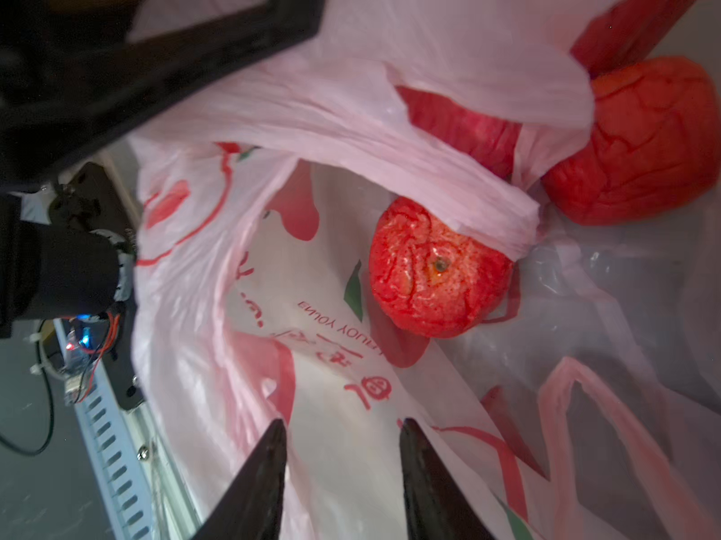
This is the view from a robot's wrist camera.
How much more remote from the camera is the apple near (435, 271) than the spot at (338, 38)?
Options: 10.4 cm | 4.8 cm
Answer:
4.8 cm
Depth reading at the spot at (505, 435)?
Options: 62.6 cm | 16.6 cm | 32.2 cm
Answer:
16.6 cm
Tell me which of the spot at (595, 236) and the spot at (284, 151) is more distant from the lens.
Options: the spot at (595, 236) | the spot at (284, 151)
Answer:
the spot at (595, 236)
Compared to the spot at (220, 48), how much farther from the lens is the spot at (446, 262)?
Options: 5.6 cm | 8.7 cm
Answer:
5.6 cm
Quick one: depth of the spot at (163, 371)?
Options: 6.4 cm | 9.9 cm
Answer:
9.9 cm
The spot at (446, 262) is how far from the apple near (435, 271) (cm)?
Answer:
0.6 cm
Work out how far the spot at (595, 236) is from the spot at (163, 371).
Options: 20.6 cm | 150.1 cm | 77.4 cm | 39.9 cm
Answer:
20.6 cm
